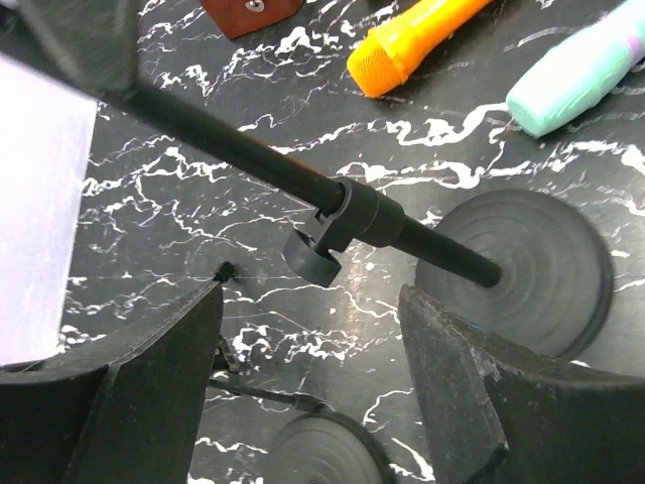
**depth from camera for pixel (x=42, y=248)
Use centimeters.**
approx. 52.3 centimeters

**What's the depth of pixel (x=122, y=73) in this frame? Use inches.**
approx. 3.7 inches

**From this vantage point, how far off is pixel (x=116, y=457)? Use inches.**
approx. 2.8 inches

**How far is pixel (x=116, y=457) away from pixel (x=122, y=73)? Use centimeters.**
approx. 8.3 centimeters

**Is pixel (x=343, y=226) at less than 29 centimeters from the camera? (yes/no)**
yes

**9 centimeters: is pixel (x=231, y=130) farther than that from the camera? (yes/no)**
yes

